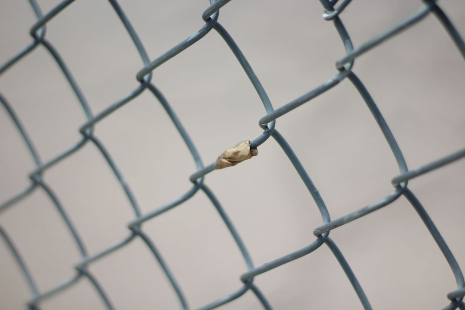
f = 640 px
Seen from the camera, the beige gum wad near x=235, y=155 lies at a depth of 28.9 cm.
